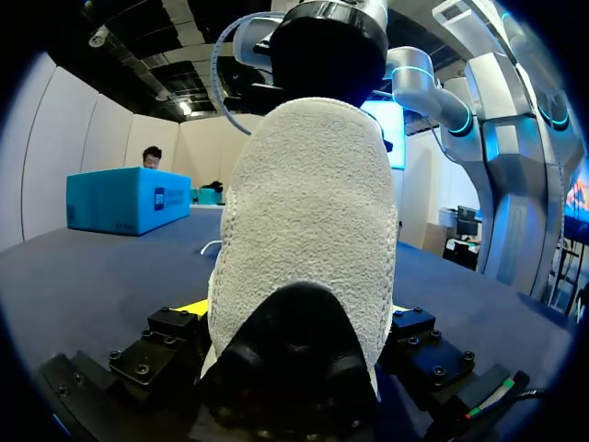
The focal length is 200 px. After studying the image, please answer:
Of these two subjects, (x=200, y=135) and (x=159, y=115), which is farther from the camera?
(x=159, y=115)

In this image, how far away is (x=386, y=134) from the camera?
4.755 ft

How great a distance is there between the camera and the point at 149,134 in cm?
188.1

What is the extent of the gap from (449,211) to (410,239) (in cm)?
76.5

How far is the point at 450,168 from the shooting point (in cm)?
215.7

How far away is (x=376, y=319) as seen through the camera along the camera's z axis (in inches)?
2.00

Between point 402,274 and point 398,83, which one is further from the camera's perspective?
point 398,83

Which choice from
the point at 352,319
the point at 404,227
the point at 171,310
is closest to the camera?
the point at 352,319

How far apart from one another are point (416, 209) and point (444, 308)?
2.94 metres

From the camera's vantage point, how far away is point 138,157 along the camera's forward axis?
181.7 centimetres

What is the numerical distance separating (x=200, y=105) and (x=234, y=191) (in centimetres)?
547.6

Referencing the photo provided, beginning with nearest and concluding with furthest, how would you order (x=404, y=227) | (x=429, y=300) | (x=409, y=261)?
1. (x=429, y=300)
2. (x=409, y=261)
3. (x=404, y=227)

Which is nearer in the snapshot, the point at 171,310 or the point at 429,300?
the point at 171,310

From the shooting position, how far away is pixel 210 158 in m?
2.29

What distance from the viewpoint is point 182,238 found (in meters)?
0.35

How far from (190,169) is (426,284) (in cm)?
276.5

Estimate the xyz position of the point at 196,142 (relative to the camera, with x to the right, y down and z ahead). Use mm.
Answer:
(-1328, -1151, 2277)

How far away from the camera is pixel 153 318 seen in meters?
0.06

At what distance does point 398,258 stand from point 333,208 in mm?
342

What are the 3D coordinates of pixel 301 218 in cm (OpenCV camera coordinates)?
(0.2, -0.2, 5.3)

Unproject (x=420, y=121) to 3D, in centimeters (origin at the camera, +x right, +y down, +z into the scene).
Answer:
(224.7, -184.5, 252.5)

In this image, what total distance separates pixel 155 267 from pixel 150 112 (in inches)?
208.63

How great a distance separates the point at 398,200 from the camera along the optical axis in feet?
8.03
